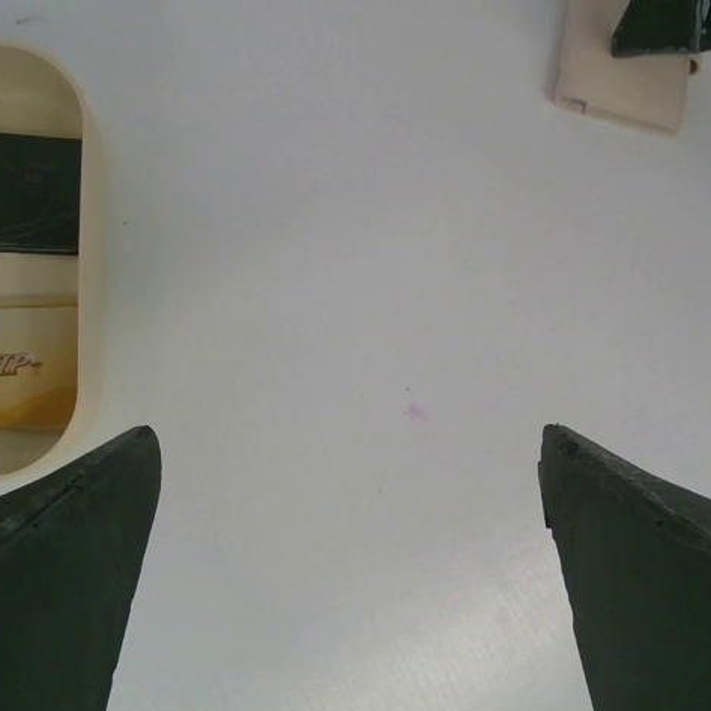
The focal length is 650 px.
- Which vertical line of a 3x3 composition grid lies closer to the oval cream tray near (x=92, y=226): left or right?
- left
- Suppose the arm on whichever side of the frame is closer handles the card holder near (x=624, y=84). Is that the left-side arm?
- no
